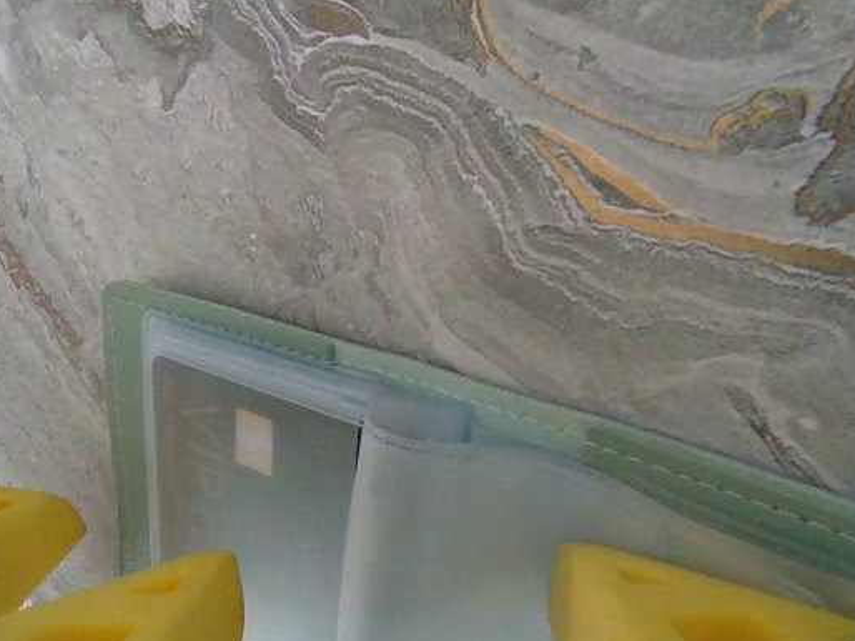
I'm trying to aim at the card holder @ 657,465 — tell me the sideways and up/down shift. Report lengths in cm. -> Right 3.4 centimeters, up 1.9 centimeters.
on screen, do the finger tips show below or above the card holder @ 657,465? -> Below.
